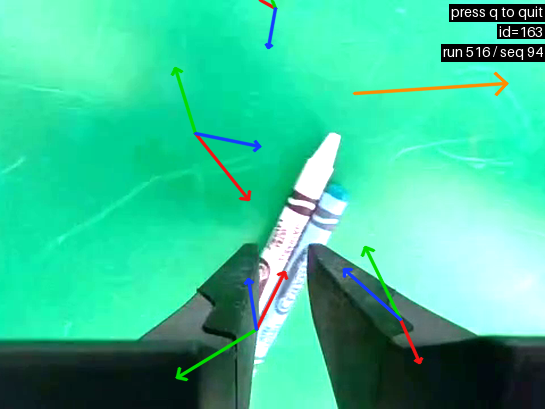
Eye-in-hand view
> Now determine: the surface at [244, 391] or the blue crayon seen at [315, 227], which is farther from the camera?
The blue crayon seen at [315, 227]
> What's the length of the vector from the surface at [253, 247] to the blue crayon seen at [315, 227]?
2.7 cm
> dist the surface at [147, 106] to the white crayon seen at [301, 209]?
5.7 cm
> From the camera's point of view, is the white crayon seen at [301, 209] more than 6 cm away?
Yes
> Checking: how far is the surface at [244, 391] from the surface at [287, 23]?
9.5 cm
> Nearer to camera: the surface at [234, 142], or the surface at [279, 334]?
The surface at [234, 142]
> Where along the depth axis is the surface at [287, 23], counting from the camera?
10.6 cm
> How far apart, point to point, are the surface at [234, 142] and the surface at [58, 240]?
6.6 cm
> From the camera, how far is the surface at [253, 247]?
10.3 cm
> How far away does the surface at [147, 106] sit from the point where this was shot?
10.8 cm
